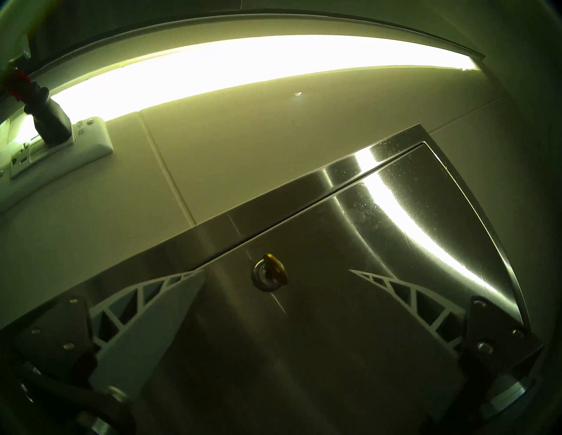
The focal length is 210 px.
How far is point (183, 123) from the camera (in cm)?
17.4
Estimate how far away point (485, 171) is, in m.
0.286
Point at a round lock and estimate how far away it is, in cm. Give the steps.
Location: (265, 277)
Endpoints: (257, 288), (282, 263)
Apparent size = √((282 - 257)² + (288 - 263)²) = 35 px
Actual size ≈ 2.3 cm
Distance from the camera = focal length × actual size / apparent size = 210 × 2.3 / 35 = 13.8 cm
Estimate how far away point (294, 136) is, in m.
0.199
